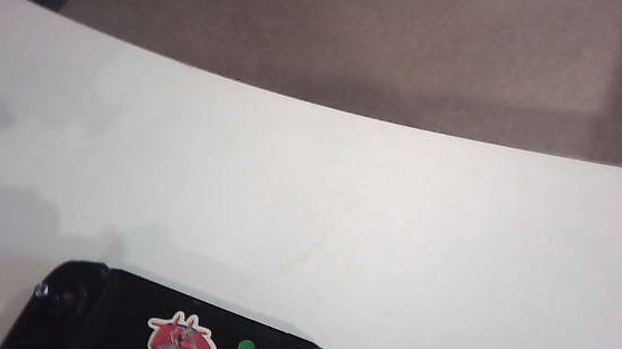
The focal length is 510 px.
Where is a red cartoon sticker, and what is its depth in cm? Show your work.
Position in the image: (181, 341)
Edge pixels: (147, 342), (213, 342)
Size in the image = 213 − 147 = 66 px
True size ≈ 4.0 cm
Depth = focal length × true size / size in the image = 510 × 4.0 / 66 = 30.9 cm
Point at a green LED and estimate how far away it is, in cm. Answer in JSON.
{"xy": [246, 347], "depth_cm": 29.8}
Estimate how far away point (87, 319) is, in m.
0.305
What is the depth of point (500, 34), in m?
1.276
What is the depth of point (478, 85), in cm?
122.1
